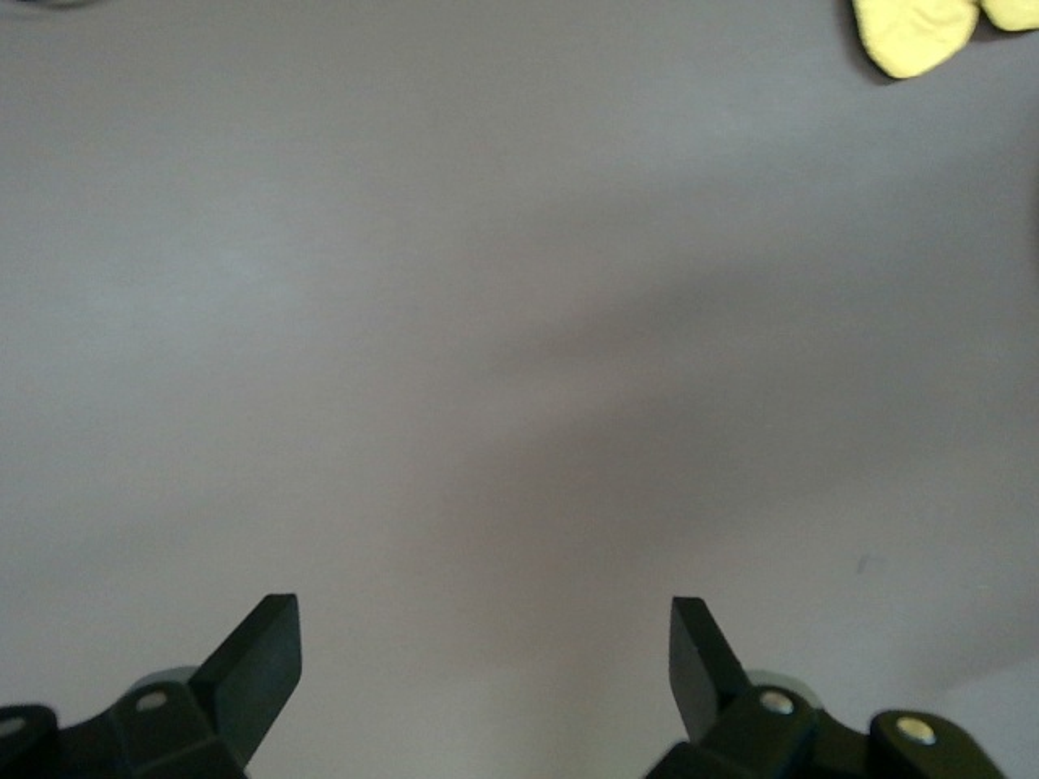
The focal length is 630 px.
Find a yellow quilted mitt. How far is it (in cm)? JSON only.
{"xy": [911, 36], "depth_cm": 47.1}
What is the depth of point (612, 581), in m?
0.563
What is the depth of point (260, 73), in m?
0.433
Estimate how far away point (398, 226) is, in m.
0.469
